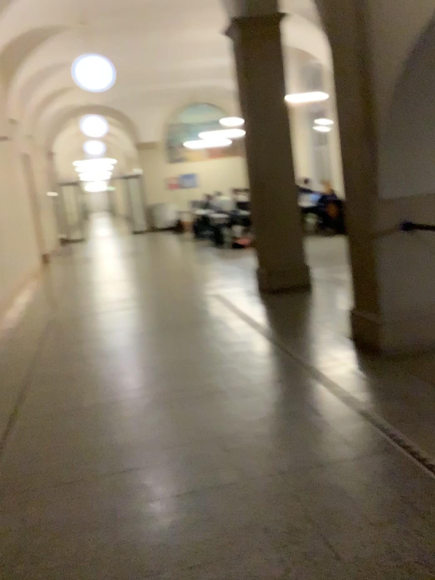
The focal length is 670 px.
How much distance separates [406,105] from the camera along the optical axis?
444 cm

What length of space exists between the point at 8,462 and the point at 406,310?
2.91m

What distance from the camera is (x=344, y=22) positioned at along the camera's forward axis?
4.79m

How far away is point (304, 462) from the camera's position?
10.9ft

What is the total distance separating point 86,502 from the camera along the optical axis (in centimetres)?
317

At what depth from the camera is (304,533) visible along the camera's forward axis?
2667mm

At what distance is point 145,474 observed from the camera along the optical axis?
340 cm

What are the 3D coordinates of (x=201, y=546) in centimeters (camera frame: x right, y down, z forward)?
(-6, 102, 267)

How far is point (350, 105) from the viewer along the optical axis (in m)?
4.90

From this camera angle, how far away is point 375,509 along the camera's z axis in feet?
9.13

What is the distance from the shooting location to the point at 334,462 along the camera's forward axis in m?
3.28

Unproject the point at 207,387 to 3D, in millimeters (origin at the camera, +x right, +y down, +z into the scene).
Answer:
(-70, 689, 4707)

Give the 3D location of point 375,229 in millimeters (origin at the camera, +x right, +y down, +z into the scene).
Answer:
(1146, -438, 4817)
